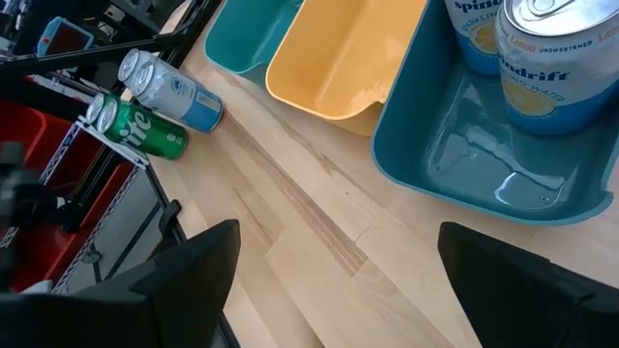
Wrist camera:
the silver can seen at 166,92 grasp width: 6.3 centimeters
the green can seen at 130,125 to the blue soda can seen at 480,54 dist: 45.3 centimeters
depth at the blue tray seen at 452,151: 28.1 centimeters
lens-to-blue soda can seen at 480,54 distance: 25.2 centimeters
